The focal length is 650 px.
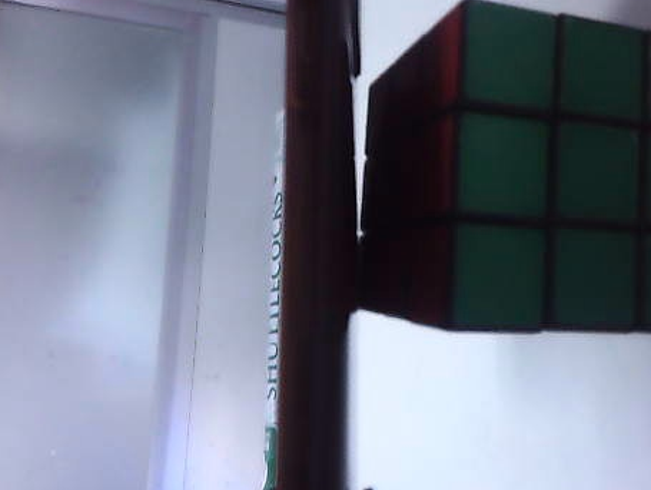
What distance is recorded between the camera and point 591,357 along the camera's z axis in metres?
0.16

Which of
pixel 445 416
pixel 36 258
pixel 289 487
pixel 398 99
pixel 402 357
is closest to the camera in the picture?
pixel 289 487

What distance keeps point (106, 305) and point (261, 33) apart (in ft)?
1.09

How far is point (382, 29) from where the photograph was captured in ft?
1.19

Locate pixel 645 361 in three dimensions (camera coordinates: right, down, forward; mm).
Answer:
(73, 27, 143)

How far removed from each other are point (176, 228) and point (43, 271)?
0.434 ft

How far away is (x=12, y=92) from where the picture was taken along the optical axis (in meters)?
0.68

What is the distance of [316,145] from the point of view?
3.43 inches

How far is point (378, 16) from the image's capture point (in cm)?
37.4

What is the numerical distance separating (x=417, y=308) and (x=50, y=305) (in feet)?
2.04

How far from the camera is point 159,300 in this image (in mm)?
694

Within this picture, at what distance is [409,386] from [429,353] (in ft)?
0.09

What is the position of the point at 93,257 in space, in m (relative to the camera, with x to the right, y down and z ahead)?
(-0.233, 0.012, 0.685)

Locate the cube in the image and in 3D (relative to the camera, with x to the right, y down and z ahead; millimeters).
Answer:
(564,166), at (43, -14, 113)

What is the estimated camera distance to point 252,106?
0.71 metres

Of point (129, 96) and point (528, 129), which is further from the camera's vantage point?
point (129, 96)

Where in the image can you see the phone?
(314,268)

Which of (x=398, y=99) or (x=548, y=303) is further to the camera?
(x=398, y=99)

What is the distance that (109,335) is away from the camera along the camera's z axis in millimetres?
679
